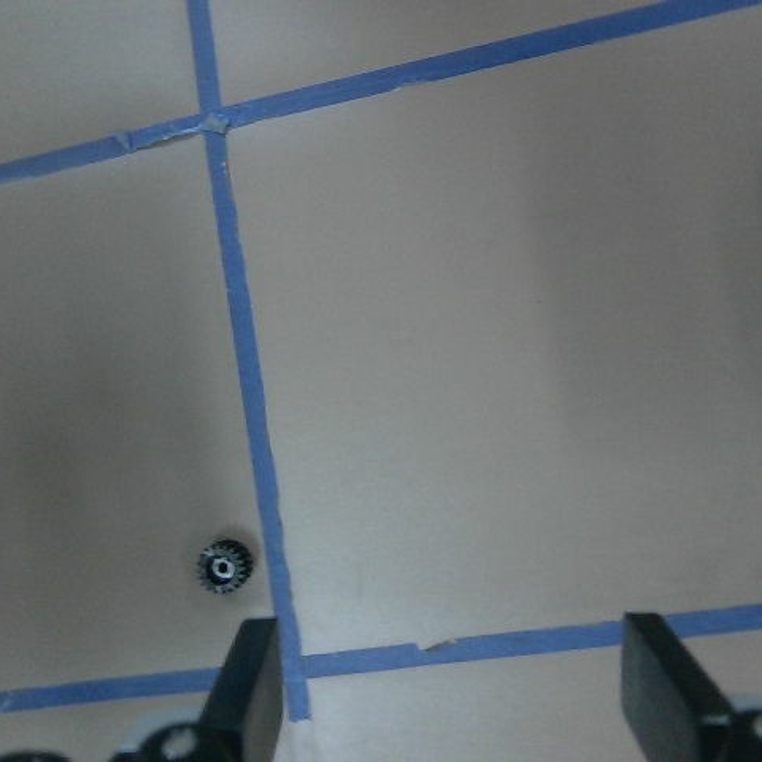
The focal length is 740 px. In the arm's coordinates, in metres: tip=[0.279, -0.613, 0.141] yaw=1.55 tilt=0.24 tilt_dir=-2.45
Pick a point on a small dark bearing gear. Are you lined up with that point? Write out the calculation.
Small dark bearing gear: pixel (226, 559)
Spot straight below the gripper: (481, 544)
Gap right in the picture ~ -0.108 m
Gap up in the picture ~ -0.005 m
Picture right, in the arm's axes = (cos(yaw), sin(yaw)) = (cos(1.55), sin(1.55)) = (0.021, 1.000)
Picture up, in the arm's axes = (-sin(yaw), cos(yaw)) = (-1.000, 0.021)
Move = gap right * picture right + gap up * picture up = -0.108 * (0.021, 1.000) + (-0.005) * (-1.000, 0.021) = (0.003, -0.108) m
Target = tip + move = (0.279, -0.613) + (0.003, -0.108) = (0.282, -0.721) m
Distance to move = sqrt(0.003**2 + (-0.108)**2) = 0.108 m
Lined up (within 0.02 m)? 0.108 >= 0.02, so no
